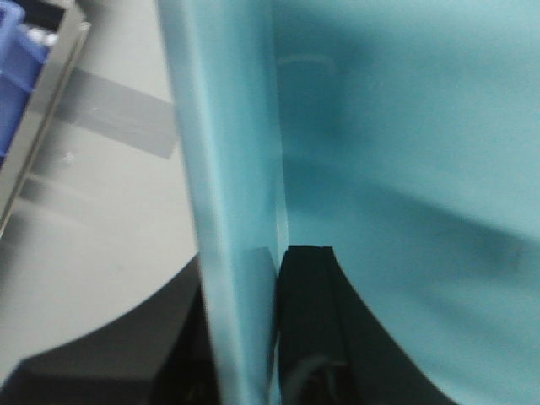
Question: Does the point at [501, 66] lie beyond 7cm of the camera? True or false?
Answer: true

Question: Give me the depth of the point at [231, 95]. I need it in centimetres. Just the number.
Answer: 7.7

Question: Looking at this photo, what's the depth of the point at [506, 164] (centimetres)? Just the number.
Answer: 13.2

